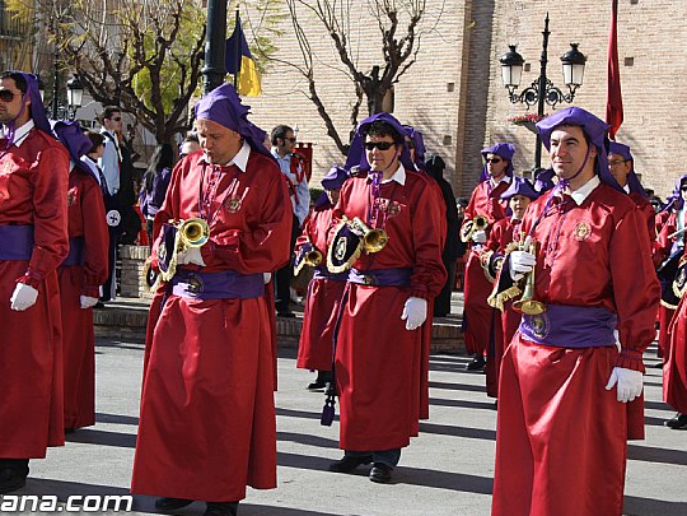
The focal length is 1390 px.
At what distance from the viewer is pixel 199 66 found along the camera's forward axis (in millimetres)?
29323

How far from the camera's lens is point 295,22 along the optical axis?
29063 millimetres

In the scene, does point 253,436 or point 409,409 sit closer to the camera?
point 253,436

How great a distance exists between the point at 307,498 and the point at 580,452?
2114 millimetres

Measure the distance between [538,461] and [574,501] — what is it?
24cm

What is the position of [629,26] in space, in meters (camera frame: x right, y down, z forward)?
(5.55, -4.50, 27.03)

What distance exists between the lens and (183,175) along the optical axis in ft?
24.2

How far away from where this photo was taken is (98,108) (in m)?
34.9

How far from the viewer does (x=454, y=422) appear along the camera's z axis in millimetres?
10989

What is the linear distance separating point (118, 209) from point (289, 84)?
1962 centimetres

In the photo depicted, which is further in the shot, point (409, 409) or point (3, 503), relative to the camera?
point (409, 409)

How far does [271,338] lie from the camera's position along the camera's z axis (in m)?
7.36

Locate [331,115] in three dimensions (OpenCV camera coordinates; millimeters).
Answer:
(-280, -3303, 32280)

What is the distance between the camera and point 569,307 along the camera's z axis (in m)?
6.40

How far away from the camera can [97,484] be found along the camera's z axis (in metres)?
7.85

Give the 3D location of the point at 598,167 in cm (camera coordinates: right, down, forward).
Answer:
(120, -43, 656)

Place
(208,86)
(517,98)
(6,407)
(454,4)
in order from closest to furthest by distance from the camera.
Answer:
(6,407) < (208,86) < (517,98) < (454,4)

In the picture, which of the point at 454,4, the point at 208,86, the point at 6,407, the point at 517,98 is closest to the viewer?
the point at 6,407

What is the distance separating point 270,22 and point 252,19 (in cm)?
69

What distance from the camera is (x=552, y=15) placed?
2818 centimetres

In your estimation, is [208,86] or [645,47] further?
[645,47]

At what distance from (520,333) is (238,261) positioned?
1443mm

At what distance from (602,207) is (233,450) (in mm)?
2180
